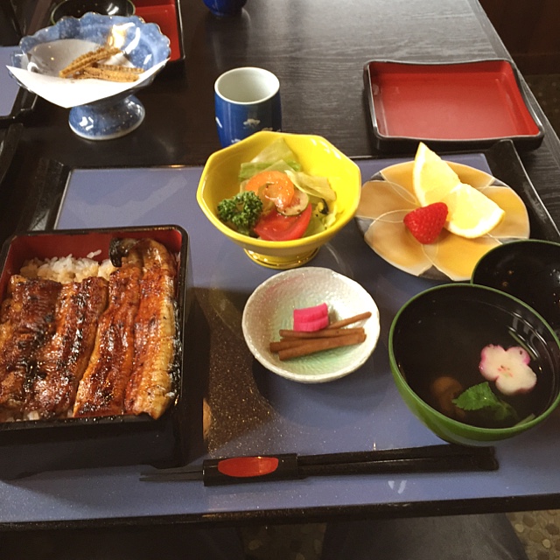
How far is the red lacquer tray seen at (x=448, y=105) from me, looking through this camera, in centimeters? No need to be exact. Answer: It's about 72 centimeters away.
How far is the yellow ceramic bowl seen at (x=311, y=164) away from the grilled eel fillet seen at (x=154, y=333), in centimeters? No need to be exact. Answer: My estimate is 20 centimeters.
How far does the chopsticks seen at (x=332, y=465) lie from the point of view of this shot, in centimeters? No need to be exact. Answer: 49 centimeters or so.
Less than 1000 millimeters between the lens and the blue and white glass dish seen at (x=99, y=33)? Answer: Yes.
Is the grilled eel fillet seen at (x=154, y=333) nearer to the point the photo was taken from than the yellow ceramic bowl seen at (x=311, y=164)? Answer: Yes.
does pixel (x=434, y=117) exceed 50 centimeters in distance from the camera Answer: Yes.
